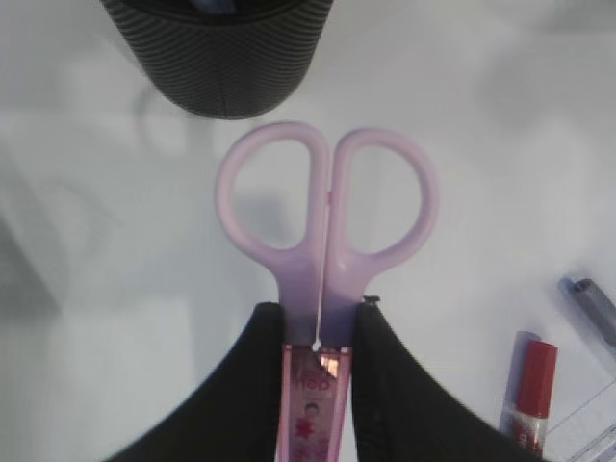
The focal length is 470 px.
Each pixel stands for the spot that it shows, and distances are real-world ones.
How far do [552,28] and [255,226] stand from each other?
17.4cm

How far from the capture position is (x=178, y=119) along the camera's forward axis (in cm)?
20.8

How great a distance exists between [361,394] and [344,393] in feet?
0.10

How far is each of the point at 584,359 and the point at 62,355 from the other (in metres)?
0.24

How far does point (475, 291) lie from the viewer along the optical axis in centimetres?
22.3

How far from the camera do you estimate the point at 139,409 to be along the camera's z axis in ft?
0.66

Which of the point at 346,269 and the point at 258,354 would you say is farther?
the point at 346,269

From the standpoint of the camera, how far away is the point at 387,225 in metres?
0.22

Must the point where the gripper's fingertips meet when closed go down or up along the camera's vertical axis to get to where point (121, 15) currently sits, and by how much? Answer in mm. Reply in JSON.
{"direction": "up", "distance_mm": 81}

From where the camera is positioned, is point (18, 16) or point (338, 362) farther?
point (18, 16)

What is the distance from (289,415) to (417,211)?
12.8 centimetres

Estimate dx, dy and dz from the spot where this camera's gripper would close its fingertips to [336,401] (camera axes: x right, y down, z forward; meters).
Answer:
(0.005, 0.015, 0.000)

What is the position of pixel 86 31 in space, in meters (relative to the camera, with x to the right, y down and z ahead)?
(-0.095, -0.079, 0.204)

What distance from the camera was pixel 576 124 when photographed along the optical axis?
233mm

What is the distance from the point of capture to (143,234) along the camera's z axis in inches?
8.03

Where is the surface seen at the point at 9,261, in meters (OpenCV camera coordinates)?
(-0.123, 0.019, 0.196)

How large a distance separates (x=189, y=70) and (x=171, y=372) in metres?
0.13

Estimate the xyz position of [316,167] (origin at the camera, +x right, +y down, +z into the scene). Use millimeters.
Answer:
(2, -12, 116)

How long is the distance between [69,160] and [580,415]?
261 mm

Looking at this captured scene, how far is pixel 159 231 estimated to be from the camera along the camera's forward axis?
20.5 centimetres

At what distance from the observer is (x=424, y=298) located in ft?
0.72

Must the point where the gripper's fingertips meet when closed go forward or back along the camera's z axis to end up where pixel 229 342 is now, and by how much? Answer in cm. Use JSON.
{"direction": "forward", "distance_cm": 8.7}

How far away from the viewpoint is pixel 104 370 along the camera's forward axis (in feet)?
0.66

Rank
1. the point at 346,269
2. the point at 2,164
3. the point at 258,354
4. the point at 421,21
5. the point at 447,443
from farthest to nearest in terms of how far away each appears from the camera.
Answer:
the point at 421,21, the point at 2,164, the point at 346,269, the point at 258,354, the point at 447,443

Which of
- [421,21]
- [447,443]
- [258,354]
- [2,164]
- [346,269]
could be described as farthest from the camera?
[421,21]

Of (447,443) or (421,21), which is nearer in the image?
(447,443)

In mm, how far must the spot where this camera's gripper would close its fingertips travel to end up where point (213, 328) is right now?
98
